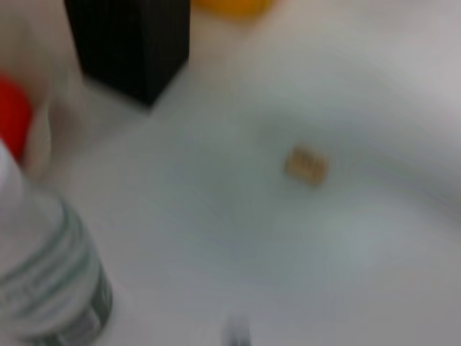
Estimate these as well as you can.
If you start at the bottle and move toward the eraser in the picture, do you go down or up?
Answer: up
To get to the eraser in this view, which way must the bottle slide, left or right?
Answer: right
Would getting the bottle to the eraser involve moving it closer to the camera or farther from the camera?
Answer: farther
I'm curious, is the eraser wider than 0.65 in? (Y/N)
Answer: Y
